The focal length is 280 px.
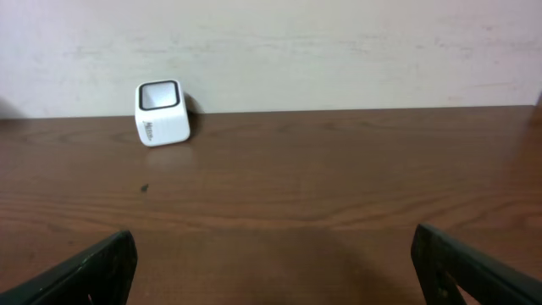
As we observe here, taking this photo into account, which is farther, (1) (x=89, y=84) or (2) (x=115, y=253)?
(1) (x=89, y=84)

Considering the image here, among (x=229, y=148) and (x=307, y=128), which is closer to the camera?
(x=229, y=148)

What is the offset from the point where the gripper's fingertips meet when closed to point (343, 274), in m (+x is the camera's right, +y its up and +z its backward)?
(0.072, -0.083, -0.167)

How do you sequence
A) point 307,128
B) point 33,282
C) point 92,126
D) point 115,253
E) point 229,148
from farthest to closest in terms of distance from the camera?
point 92,126 → point 307,128 → point 229,148 → point 115,253 → point 33,282

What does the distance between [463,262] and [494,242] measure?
0.956 ft

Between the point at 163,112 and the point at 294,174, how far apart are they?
0.830 feet

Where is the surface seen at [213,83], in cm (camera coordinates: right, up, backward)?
(-11.5, 14.3, -57.9)

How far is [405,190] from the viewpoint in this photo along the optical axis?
0.362 m

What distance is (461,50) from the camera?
52.3 centimetres

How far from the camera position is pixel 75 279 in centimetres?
6.8

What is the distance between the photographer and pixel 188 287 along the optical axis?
25.8 centimetres

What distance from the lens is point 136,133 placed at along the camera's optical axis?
546 millimetres

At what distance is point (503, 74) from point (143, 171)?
698mm

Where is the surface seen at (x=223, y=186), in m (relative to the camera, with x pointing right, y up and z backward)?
(-0.063, -0.050, -0.389)

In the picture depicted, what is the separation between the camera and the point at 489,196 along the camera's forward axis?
344mm

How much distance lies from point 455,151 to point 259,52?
387mm

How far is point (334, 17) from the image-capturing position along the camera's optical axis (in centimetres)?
50.5

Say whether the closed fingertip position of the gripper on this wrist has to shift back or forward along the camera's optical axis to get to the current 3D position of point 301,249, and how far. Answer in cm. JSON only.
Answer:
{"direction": "forward", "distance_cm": 19.5}

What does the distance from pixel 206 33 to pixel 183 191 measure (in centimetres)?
32.0

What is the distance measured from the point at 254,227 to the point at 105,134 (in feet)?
1.331

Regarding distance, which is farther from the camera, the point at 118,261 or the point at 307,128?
the point at 307,128

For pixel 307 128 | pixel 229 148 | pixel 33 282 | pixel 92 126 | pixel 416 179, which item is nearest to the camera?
pixel 33 282

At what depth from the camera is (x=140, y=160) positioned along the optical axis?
0.458m

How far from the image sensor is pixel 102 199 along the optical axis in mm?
375

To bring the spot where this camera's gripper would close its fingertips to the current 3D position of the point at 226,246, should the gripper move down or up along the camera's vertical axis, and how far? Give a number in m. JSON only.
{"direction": "down", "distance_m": 0.069}

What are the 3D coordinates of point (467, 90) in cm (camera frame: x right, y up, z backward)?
(41.0, 12.6, -56.1)

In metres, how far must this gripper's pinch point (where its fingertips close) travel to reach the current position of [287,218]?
0.241
